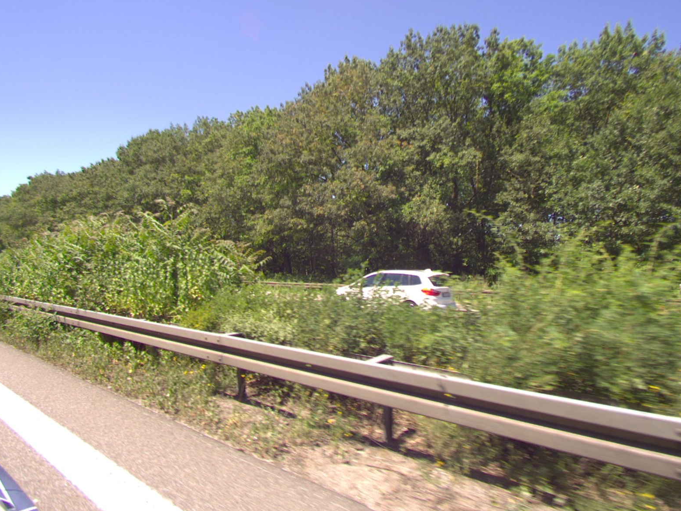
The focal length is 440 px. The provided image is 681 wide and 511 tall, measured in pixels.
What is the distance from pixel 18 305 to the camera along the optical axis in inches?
366

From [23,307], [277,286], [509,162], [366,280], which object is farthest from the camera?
[509,162]

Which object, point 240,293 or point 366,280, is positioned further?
point 240,293

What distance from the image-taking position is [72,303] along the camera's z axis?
757 centimetres

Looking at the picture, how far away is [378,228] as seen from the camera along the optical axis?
29815mm

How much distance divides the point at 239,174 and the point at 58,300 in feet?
134

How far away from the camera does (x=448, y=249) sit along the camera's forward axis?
1293 inches

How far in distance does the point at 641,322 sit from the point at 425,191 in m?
27.1

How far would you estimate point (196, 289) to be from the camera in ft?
20.6

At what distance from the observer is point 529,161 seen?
29808 mm

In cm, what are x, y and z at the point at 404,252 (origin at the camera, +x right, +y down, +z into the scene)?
(479, -20, 3276)

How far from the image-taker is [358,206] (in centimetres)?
3039

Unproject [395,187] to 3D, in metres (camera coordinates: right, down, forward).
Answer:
(3.82, -4.65, 30.57)

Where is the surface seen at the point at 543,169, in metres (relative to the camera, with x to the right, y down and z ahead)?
(14.71, -6.08, 31.68)

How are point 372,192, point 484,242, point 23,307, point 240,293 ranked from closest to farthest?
point 240,293
point 23,307
point 372,192
point 484,242

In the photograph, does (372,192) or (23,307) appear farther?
(372,192)

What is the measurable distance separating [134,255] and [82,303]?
1540 mm

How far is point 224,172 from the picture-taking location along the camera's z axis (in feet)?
143

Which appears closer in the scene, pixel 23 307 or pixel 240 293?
pixel 240 293

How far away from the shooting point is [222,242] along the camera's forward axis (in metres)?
7.78

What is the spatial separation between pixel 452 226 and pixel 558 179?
9.31 metres

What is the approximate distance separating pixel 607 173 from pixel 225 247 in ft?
78.5

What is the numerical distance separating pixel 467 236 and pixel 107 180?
189ft
